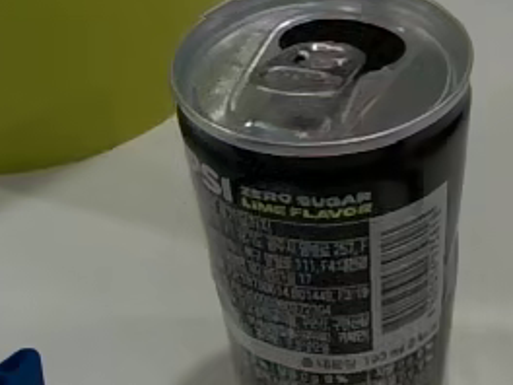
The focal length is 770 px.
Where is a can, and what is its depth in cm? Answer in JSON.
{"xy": [325, 162], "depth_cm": 11.6}
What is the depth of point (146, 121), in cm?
28.7
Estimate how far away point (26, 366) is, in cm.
13.5
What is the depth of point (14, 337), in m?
0.219
